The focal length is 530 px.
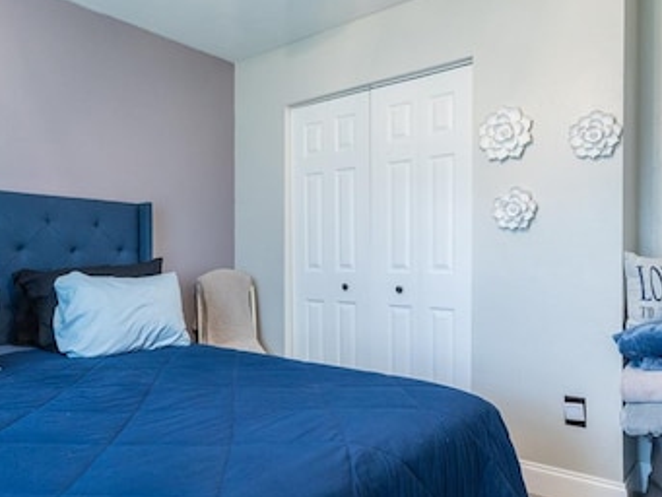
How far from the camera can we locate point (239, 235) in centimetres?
378

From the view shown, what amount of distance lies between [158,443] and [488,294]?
1997 millimetres

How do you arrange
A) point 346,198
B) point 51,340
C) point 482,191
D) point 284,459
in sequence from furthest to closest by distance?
point 346,198 > point 482,191 > point 51,340 > point 284,459

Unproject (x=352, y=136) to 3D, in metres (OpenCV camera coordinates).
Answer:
(0.11, -0.67, 3.33)

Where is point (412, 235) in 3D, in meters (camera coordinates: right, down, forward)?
(0.44, -0.06, 3.08)

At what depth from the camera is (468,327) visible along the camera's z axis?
2871mm

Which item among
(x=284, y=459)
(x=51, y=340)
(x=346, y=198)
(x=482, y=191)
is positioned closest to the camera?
(x=284, y=459)

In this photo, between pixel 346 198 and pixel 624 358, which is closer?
pixel 624 358

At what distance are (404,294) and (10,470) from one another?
7.77 feet

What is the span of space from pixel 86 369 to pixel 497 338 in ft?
6.30

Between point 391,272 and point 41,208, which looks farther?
point 391,272

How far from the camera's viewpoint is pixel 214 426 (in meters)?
1.29

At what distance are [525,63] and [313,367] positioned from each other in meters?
1.78

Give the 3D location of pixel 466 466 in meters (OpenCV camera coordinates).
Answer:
(0.35, 0.58, 1.42)

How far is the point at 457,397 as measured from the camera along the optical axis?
1623 mm

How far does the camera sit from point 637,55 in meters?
2.71

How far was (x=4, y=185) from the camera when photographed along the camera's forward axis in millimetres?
2503

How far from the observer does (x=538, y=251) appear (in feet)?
8.63

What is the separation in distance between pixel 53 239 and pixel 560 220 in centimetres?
247

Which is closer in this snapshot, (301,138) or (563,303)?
(563,303)

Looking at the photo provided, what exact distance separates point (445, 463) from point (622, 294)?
4.90 ft

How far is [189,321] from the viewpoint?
347cm

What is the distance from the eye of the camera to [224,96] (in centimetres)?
374
